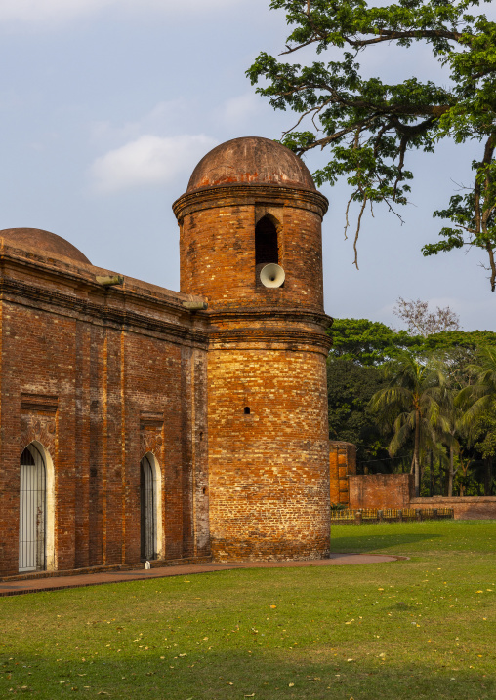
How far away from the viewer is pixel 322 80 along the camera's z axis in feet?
51.9

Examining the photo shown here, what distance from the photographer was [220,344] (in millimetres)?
20359

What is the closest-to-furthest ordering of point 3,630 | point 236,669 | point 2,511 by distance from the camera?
1. point 236,669
2. point 3,630
3. point 2,511

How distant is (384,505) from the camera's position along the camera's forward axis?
135 feet

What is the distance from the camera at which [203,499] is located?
19.8 metres

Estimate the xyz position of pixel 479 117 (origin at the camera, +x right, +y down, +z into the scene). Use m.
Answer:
(3.48, -3.50, 12.91)

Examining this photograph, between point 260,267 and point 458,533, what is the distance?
42.7 ft

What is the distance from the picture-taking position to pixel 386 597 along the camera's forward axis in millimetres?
12055

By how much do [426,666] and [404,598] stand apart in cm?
451

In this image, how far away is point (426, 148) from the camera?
15.7 meters

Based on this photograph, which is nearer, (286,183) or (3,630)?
(3,630)

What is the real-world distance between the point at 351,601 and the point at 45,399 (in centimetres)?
710

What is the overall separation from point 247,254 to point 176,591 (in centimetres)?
941

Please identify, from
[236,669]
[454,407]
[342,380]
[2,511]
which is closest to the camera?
[236,669]

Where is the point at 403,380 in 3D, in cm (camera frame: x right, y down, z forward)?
(818, 162, 4519)

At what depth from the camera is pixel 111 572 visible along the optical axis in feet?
54.9

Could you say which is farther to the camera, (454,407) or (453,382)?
(453,382)

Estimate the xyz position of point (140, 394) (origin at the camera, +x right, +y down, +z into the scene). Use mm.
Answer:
(-2298, 946, 18312)

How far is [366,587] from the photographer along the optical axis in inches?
527

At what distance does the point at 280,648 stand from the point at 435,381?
3827 cm

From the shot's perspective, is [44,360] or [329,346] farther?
[329,346]

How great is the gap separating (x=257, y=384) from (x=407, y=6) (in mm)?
8906

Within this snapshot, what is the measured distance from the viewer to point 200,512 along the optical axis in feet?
64.6
